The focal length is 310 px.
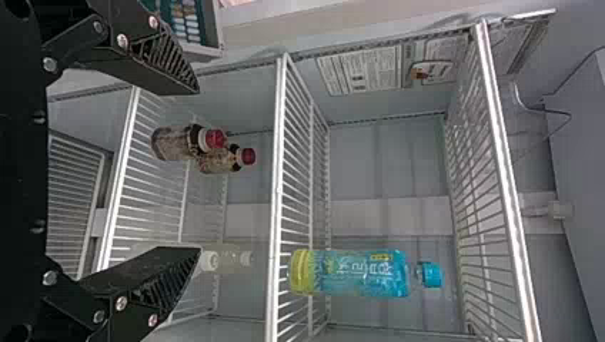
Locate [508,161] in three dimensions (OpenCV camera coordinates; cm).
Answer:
(22.8, -0.9, 34.9)

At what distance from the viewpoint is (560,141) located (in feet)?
1.969

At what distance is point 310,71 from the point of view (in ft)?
1.851

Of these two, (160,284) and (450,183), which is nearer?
(160,284)

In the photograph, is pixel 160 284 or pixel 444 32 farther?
pixel 444 32

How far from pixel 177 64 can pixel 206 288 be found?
710mm

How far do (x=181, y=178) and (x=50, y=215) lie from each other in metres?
0.443

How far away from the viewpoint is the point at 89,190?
917 mm

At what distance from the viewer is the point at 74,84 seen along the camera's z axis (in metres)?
0.614

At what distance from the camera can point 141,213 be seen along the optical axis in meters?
0.582

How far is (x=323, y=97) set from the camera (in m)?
0.653

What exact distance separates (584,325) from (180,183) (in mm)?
831

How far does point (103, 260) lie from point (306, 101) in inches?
17.14

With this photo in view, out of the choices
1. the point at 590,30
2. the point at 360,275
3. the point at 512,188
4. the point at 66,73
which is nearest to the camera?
the point at 512,188

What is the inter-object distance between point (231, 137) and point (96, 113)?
0.323 metres

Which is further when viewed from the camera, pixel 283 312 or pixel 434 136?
pixel 434 136

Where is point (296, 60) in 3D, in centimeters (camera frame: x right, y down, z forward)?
(-1.9, -18.7, 52.8)

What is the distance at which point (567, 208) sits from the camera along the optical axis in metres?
0.568

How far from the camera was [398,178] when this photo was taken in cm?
73.1

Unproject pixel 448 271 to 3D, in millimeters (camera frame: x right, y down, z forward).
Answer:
(298, 215, 650)

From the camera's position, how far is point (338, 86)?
24.05 inches

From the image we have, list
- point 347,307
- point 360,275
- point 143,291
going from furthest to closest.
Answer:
1. point 347,307
2. point 360,275
3. point 143,291
